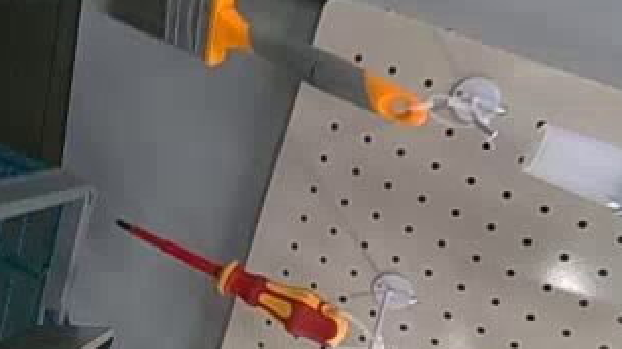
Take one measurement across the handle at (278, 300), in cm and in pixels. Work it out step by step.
True size ~ 10.0 cm
Edges: (221, 272), (345, 334)
Apparent size = sqrt((345 - 221)**2 + (334 - 272)**2) = 139 px
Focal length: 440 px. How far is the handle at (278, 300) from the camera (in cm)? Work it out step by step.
Depth = focal length * true size / apparent size = 440 * 10.0 / 139 = 31.7 cm
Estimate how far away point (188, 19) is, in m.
0.275
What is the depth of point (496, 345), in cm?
36.5
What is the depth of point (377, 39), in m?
0.336
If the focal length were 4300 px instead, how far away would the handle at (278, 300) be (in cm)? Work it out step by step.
Depth = focal length * true size / apparent size = 4300 * 10.0 / 139 = 309.4 cm
